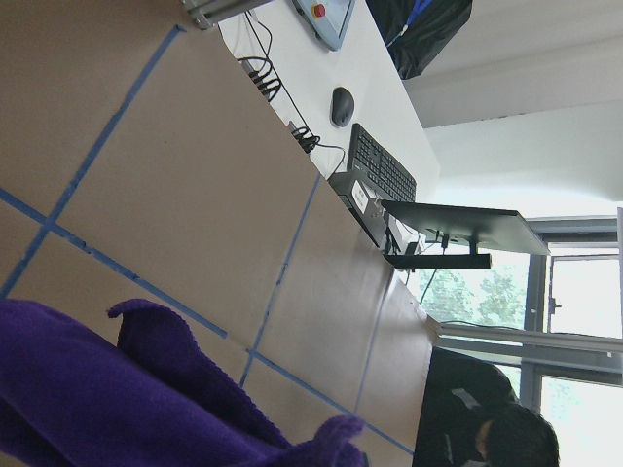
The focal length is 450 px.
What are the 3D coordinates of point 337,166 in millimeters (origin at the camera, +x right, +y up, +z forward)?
(67, 184, 1199)

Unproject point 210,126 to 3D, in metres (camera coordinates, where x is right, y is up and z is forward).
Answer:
(-0.159, 0.171, 0.710)

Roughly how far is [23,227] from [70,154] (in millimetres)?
100

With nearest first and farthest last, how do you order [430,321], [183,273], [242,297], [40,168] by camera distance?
[40,168] < [183,273] < [242,297] < [430,321]

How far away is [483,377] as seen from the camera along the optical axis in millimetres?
1621

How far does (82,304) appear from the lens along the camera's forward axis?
21.24 inches

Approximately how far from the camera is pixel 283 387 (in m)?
0.849

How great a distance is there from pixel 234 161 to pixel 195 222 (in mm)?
132

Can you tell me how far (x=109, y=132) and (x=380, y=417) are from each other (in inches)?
37.19

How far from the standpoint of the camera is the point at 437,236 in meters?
1.277

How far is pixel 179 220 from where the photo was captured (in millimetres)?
658

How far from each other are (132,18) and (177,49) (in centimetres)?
7.4

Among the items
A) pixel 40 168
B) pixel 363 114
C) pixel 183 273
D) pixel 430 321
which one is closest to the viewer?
pixel 40 168

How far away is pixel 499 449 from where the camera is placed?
1381mm

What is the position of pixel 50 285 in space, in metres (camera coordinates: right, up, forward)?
(-0.295, -0.056, 0.510)

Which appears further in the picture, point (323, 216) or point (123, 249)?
point (323, 216)

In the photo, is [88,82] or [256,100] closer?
[88,82]

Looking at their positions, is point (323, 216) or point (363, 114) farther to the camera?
point (363, 114)

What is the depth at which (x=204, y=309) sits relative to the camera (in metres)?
0.696

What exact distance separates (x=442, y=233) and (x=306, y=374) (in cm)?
58.0

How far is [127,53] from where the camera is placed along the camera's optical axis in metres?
0.592

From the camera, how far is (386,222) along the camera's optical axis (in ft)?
4.425

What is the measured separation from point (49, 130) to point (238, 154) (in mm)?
302
